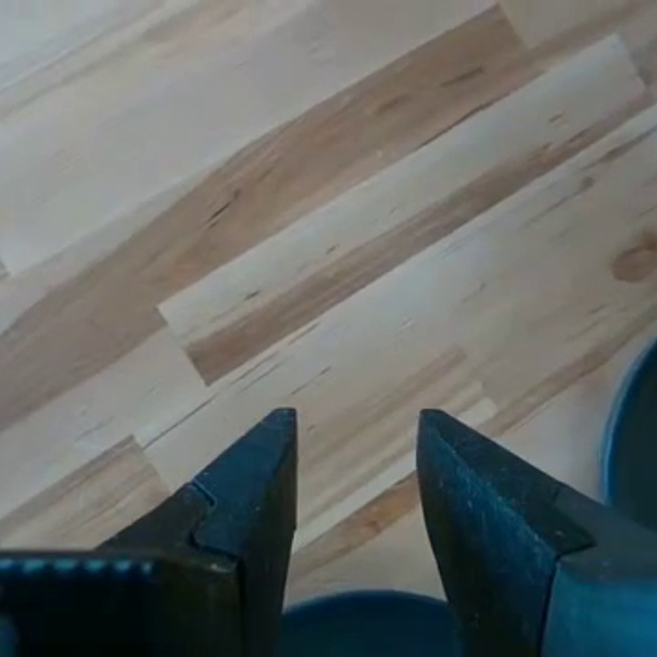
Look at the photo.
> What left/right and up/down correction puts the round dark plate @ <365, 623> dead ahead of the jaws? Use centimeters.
Jog 1.4 cm right and 15.5 cm down.
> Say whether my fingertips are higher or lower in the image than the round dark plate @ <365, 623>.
The fingertips are higher in the image.
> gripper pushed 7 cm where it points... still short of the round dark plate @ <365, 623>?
Yes
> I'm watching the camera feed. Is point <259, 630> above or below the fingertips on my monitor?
Point <259, 630> appears below the fingertips in the photo.
